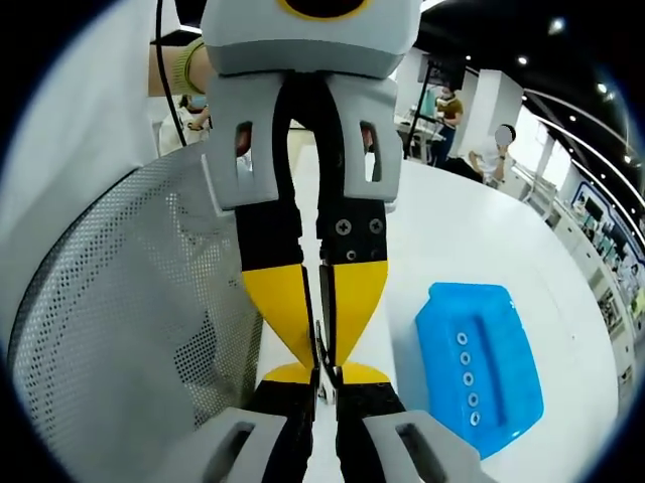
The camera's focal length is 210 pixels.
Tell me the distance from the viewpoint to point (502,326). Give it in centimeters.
about 17.2 cm

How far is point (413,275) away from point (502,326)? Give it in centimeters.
about 13.6 cm

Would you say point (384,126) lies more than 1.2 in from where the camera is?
yes

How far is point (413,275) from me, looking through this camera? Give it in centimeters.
about 25.8 cm

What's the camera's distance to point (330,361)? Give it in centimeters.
about 8.2 cm

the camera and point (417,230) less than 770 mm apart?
yes

